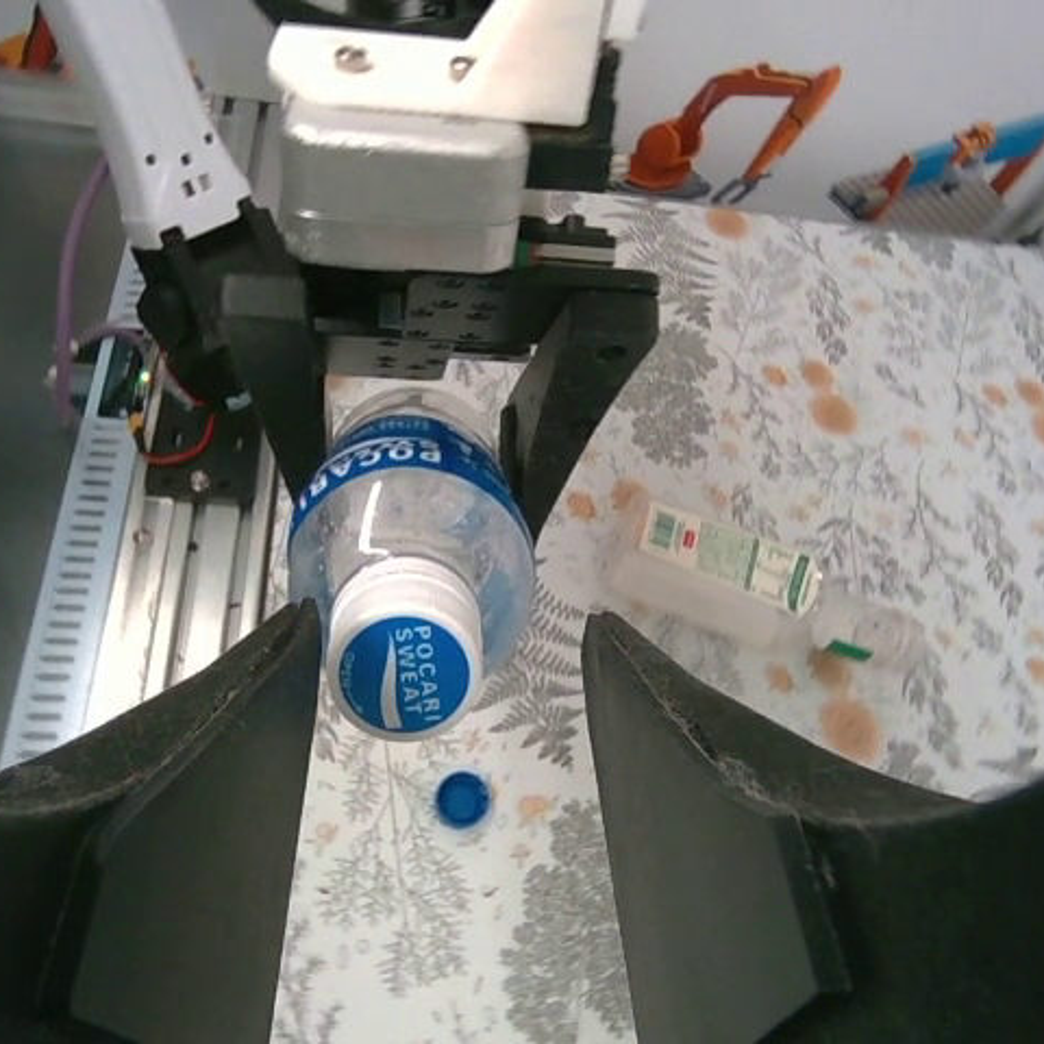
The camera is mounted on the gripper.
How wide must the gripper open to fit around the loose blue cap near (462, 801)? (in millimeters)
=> 31
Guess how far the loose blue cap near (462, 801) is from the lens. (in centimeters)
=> 49.0
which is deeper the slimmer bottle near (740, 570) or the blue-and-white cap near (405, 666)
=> slimmer bottle
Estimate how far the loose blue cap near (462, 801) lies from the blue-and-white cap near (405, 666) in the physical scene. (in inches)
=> 14.1
